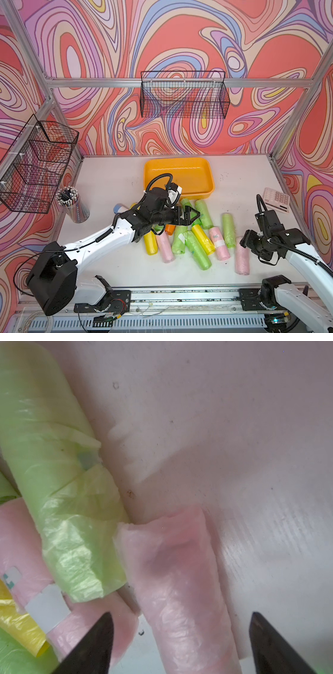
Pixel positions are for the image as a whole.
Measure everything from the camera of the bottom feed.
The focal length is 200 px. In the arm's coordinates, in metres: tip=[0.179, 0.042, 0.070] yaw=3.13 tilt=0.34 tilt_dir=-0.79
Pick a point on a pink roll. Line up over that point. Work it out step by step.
Pink roll: pixel (176, 573)
Spot straight below the gripper: (191, 593)
Offset right in the picture ≈ -0.009 m
Offset up in the picture ≈ 0.010 m
Picture right, in the arm's axes = (cos(yaw), sin(yaw)) = (cos(3.13), sin(3.13)) = (-1.000, 0.012)
Picture up, in the arm's axes = (-sin(yaw), cos(yaw)) = (-0.012, -1.000)
Move = offset right × picture right + offset up × picture up = -0.009 × (-1.000, 0.012) + 0.010 × (-0.012, -1.000) = (0.009, -0.010) m
New position = tip + move = (0.179, 0.042) + (0.009, -0.010) = (0.188, 0.032) m
Length of the move = √(0.009² + (-0.010)²) = 0.013 m
Already lined up (within 0.02 m)? 0.013 < 0.02, so yes
